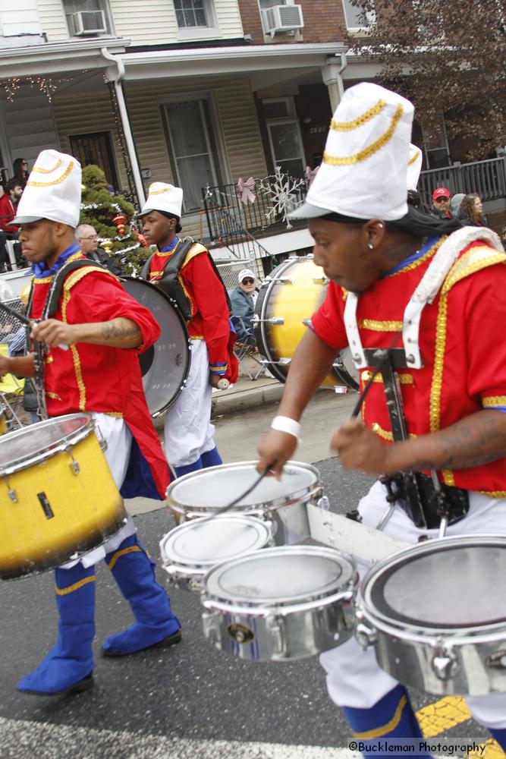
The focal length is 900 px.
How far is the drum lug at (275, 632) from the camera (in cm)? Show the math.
Edge pixels: (274, 615), (282, 652)
Actual size: about 8.5 cm
Apparent size = sqrt((282 - 274)^2 + (652 - 615)^2) = 38 px
Distance from the camera = focal length * actual size / apparent size = 900 * 8.5 / 38 = 201.3 cm
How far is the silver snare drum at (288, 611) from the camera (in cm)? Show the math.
Edge pixels: (201, 603), (354, 603)
Actual size: about 34.8 cm
Apparent size = 354 - 201 = 153 px
Distance from the camera = focal length * actual size / apparent size = 900 * 34.8 / 153 = 204.7 cm
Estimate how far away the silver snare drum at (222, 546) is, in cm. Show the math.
Edge pixels: (172, 582), (268, 522)
Actual size: about 31.5 cm
Apparent size = sqrt((268 - 172)^2 + (582 - 522)^2) = 113 px
Distance from the camera = focal length * actual size / apparent size = 900 * 31.5 / 113 = 250.9 cm
